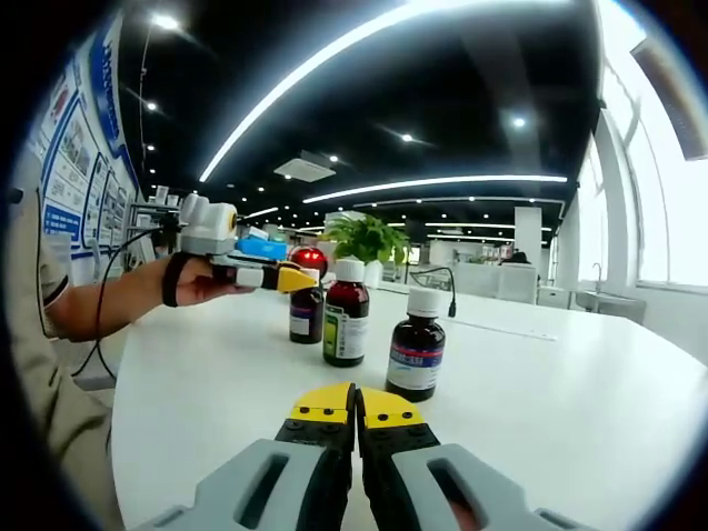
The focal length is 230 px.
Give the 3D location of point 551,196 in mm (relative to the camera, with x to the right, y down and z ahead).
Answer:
(4061, -1487, 3393)

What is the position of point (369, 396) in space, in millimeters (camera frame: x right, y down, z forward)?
(6, 56, 89)

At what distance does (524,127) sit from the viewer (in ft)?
6.730

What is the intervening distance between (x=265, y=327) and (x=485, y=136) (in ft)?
11.532

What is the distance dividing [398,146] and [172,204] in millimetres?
5180

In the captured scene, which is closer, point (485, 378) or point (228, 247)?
point (485, 378)

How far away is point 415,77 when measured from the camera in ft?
6.104

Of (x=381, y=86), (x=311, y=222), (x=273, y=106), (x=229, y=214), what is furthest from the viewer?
(x=311, y=222)

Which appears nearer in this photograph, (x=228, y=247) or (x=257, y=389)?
(x=257, y=389)

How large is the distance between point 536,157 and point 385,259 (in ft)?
11.508

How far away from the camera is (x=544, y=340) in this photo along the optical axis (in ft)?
1.054

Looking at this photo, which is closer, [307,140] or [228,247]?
[228,247]

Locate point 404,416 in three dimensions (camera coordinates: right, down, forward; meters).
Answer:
(0.019, 0.057, 0.075)

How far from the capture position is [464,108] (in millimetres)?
2149

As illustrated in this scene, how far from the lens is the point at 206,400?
0.465ft

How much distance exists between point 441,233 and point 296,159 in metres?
3.396

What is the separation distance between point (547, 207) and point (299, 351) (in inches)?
227.07

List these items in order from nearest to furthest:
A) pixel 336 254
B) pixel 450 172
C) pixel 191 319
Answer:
pixel 191 319 < pixel 336 254 < pixel 450 172

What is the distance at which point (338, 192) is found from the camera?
4979mm

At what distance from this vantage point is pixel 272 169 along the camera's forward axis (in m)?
4.347

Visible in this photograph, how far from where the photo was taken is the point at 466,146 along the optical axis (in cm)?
288.7

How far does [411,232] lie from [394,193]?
3.116ft

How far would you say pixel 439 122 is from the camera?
2.548 meters
